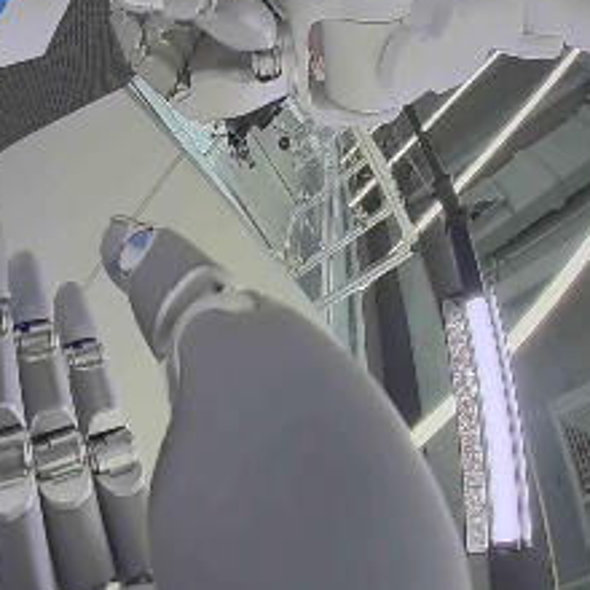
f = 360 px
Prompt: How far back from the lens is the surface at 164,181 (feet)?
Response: 4.6

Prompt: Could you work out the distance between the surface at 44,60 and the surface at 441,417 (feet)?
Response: 5.5

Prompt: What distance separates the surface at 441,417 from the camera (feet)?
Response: 5.1

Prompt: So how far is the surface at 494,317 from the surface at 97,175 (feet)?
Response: 4.3

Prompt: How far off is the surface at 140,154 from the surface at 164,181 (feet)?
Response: 0.4

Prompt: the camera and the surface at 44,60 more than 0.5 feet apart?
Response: yes

